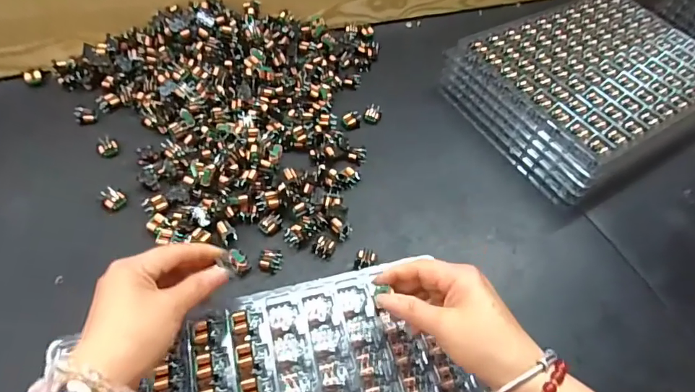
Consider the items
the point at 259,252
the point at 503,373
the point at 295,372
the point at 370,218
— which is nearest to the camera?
the point at 503,373

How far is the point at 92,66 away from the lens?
1.728 ft

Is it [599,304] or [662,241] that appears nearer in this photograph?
[599,304]

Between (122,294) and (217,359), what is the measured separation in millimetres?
106

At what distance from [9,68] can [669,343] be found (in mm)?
807

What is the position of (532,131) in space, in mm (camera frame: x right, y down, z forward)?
(223, -77, 510)

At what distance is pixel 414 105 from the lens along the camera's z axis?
1.868 ft

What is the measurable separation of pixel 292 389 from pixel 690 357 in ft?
1.229

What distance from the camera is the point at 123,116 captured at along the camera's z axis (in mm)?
518

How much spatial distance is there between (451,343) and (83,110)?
481 mm

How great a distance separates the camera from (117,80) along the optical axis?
1.709 feet

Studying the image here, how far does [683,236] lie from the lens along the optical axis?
1.668 ft

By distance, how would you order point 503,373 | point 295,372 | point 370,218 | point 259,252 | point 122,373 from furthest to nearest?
point 370,218
point 259,252
point 295,372
point 503,373
point 122,373

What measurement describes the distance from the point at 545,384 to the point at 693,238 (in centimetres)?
37.6

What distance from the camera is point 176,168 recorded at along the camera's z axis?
465mm

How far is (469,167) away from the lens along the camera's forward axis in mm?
525

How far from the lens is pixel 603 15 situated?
0.641 meters

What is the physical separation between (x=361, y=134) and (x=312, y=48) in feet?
0.510

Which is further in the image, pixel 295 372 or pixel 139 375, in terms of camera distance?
pixel 295 372

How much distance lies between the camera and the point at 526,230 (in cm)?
49.1

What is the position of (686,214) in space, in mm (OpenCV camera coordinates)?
(421, 23, 526)

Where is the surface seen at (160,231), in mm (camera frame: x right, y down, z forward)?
(-184, 34, 417)

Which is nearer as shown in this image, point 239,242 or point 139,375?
point 139,375
